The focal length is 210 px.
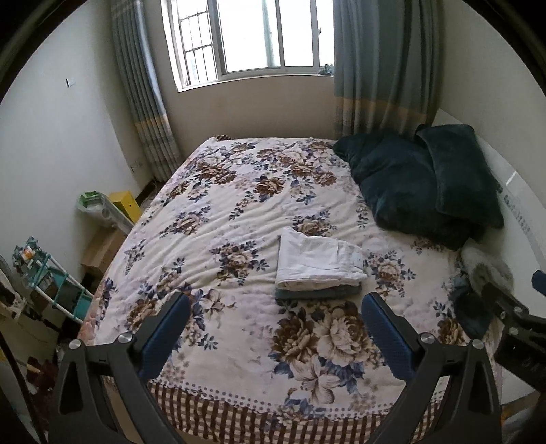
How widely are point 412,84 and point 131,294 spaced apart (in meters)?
2.153

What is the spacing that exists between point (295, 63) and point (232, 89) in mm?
585

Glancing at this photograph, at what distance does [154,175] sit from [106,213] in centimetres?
103.0

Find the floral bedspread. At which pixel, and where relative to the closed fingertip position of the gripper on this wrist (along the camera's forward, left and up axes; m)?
[221, 222], offset (0.804, 0.240, 0.077)

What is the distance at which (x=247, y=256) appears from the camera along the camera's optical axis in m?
0.797

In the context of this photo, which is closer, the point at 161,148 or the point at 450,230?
the point at 450,230

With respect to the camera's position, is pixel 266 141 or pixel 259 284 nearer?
pixel 259 284

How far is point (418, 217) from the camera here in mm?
740

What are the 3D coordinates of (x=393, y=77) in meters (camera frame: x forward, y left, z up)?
(1.051, -0.882, 1.136)

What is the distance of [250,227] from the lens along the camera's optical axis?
89.9 centimetres

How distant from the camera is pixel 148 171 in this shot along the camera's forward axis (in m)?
2.038

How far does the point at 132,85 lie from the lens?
1269 mm

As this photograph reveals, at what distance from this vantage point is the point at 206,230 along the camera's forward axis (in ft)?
2.970

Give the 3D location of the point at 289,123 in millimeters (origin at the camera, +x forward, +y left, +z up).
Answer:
(1603, -124, 904)

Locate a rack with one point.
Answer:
[51,279]

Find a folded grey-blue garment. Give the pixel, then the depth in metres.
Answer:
(317, 292), 0.649 metres

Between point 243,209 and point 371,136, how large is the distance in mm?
950

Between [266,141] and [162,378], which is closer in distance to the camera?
[162,378]

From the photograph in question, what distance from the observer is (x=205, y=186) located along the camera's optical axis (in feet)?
3.782

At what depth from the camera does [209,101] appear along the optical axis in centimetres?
155.6
